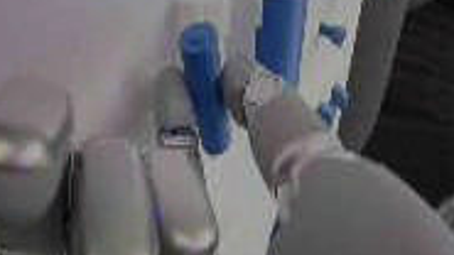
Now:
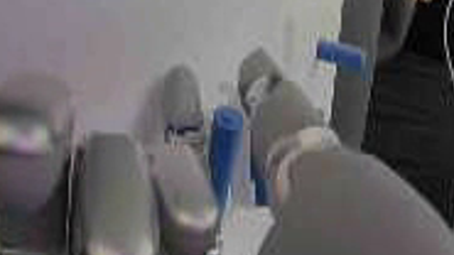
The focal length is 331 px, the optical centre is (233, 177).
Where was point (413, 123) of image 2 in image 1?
[441, 76]
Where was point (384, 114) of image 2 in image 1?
[411, 64]
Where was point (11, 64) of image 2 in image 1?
out of view
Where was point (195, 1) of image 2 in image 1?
out of view
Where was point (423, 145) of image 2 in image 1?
[449, 100]
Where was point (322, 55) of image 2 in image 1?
out of view
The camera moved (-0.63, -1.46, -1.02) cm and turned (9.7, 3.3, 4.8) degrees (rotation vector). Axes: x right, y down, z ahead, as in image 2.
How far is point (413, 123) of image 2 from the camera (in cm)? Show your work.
In image 1: (441, 76)
Lens distortion: too large to triangulate
Depth by eye ≈ 179.0 cm
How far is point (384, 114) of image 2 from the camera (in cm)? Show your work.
In image 1: (411, 64)
Lens distortion: too large to triangulate
Depth by eye ≈ 187.4 cm
